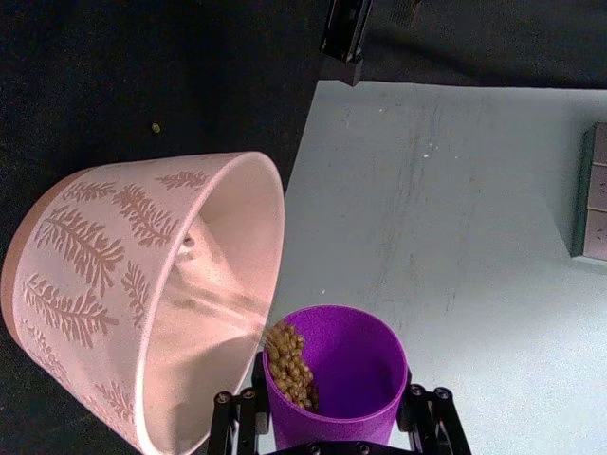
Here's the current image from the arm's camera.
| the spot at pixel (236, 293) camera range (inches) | 9.1 |
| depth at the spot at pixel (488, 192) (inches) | 29.2 |
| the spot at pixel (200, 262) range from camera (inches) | 9.0 |
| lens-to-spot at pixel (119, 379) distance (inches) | 4.5 |
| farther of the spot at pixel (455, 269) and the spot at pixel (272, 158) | spot at pixel (455, 269) |
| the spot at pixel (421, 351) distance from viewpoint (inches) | 27.4 |
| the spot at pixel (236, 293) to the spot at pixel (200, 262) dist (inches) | 1.2 |
